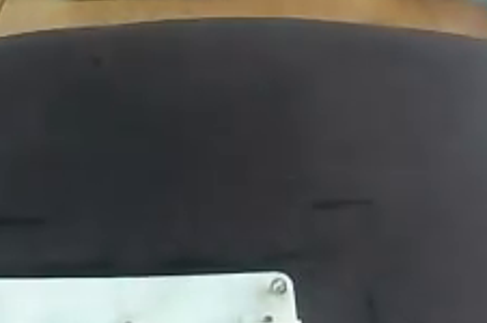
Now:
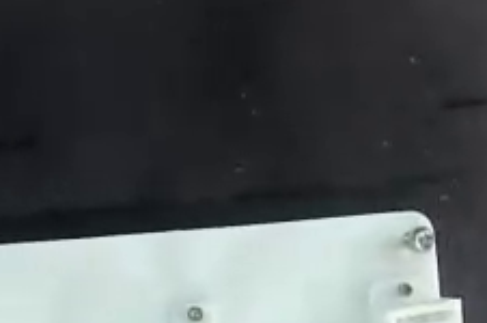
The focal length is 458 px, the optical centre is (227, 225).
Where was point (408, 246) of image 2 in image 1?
[271, 292]
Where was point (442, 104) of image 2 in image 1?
[311, 204]
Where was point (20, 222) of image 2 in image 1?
[25, 268]
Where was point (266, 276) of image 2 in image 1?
[176, 308]
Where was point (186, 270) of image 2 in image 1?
[125, 300]
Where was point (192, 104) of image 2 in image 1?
[141, 204]
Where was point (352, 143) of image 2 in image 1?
[242, 230]
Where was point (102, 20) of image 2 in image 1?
[90, 147]
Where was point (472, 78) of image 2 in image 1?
[337, 186]
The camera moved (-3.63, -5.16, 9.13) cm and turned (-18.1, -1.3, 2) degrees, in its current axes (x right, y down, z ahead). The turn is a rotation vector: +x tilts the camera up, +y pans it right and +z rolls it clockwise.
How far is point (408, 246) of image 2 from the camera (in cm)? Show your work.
Match in image 1: (271, 292)
Lens distortion: too large to triangulate
Estimated depth ≈ 16.3 cm
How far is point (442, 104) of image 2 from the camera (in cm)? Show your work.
Match in image 1: (311, 204)
Lens distortion: too large to triangulate
Estimated depth ≈ 18.0 cm
